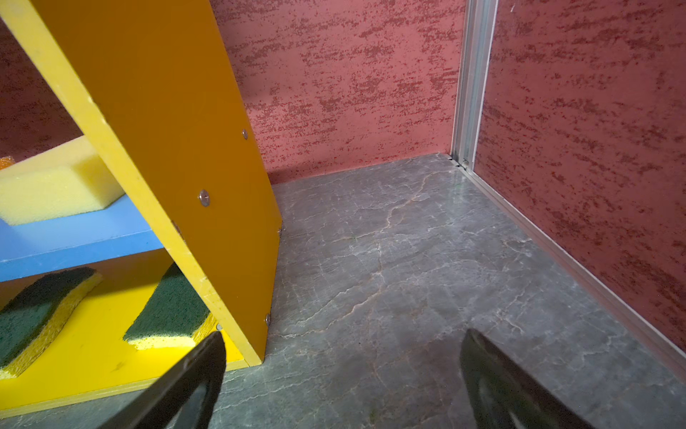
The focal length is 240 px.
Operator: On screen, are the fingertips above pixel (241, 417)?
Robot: Yes.
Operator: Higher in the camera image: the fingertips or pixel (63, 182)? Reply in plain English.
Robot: Pixel (63, 182) is higher in the camera image.
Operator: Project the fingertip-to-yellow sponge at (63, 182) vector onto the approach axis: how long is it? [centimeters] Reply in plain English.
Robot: Counting only the direction the gripper points, the yellow sponge at (63, 182) is ahead of the jaw tips by 7.0 centimeters.
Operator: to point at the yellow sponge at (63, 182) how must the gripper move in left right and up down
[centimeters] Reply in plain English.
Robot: To center the yellow sponge at (63, 182) on the tool axis, the gripper moves 16.5 centimeters left and 3.8 centimeters up.
